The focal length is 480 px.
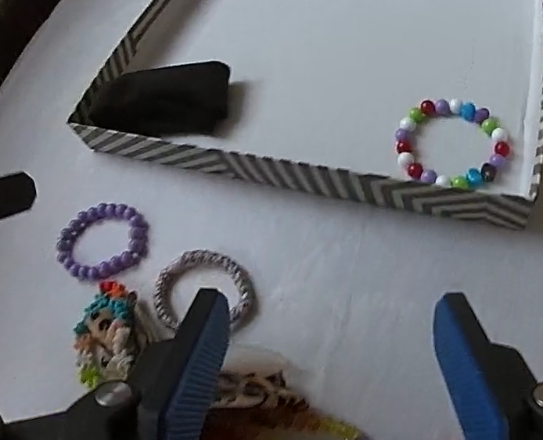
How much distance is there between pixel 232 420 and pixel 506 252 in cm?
16.7

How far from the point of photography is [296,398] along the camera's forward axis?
8.25 inches

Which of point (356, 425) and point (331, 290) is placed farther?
point (331, 290)

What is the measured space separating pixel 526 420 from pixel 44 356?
303 mm

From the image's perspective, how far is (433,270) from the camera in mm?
240

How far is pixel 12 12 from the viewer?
56.0cm

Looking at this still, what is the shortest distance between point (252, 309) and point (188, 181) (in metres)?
0.105

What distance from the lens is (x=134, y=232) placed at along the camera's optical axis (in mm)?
305

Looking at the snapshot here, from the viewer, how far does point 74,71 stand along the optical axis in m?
0.435

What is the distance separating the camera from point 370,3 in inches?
13.77

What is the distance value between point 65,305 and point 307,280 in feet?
0.558

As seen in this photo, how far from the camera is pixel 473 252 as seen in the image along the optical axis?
0.779ft

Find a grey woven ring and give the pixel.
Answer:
(204, 286)

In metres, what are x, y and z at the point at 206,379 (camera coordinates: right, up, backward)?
(-0.015, -0.036, -0.102)

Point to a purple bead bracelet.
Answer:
(104,241)

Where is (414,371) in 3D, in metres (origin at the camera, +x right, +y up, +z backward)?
(0.068, -0.076, -0.220)

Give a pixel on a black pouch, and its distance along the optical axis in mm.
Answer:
(165,106), 328 mm

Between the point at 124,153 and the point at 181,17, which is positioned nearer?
the point at 124,153

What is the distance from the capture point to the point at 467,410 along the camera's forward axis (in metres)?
0.087

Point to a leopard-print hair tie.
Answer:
(255, 391)

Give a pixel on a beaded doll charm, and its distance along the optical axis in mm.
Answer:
(106, 333), 260 mm

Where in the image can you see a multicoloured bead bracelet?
(454, 145)

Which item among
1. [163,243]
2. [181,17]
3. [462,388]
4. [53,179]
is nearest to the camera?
[462,388]
